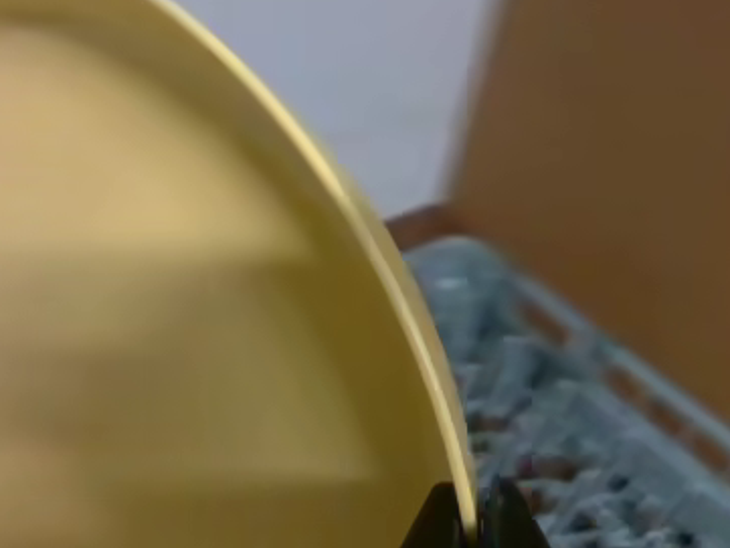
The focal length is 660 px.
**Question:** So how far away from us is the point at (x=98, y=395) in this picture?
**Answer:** It's about 5.3 inches away.

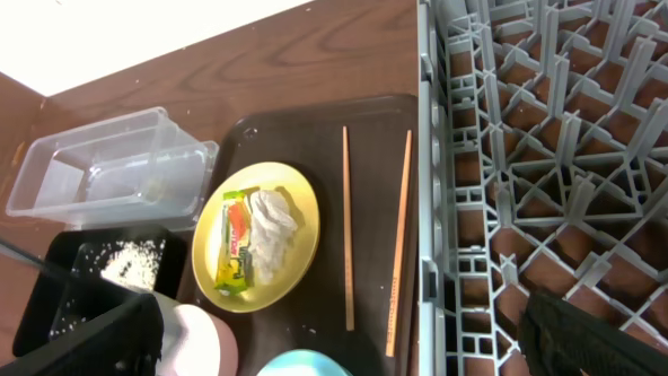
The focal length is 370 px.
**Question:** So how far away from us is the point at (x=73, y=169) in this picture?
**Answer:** It's about 25.5 inches away.

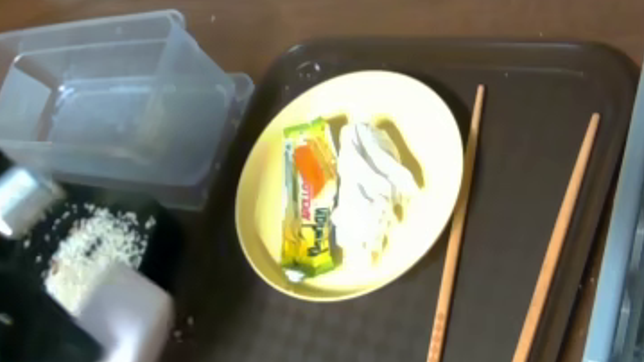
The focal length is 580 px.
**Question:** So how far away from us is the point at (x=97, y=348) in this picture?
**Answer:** It's about 13.4 inches away.

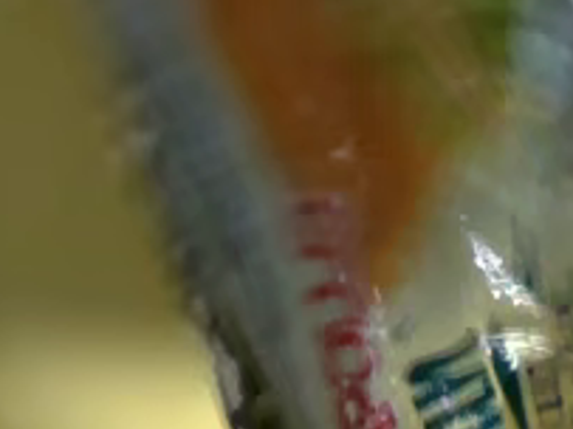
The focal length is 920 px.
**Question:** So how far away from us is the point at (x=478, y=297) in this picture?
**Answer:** It's about 4.0 inches away.

